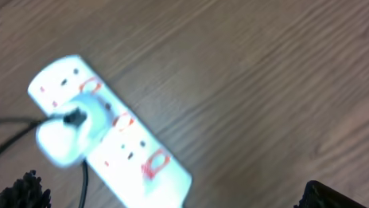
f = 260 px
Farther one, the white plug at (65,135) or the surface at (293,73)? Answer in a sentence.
The surface at (293,73) is more distant.

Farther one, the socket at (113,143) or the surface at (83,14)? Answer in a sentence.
The surface at (83,14) is more distant.

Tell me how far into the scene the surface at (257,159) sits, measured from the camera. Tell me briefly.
About 28.3 centimetres from the camera.

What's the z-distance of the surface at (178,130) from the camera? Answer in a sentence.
The depth is 29.0 centimetres.

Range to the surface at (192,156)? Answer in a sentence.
It's about 28.5 centimetres away.

